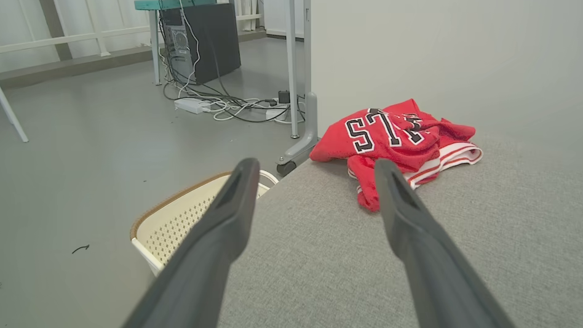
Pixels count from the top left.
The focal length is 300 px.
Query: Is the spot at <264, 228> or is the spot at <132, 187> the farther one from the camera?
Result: the spot at <132, 187>
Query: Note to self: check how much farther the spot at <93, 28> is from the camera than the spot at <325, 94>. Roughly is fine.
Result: roughly 1492mm
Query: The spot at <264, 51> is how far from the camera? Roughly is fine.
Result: roughly 2851mm
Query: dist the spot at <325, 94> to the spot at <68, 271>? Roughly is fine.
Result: roughly 868mm
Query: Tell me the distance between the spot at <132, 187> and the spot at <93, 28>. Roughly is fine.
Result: roughly 2093mm
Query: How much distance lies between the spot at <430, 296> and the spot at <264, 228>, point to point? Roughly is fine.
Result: roughly 261mm
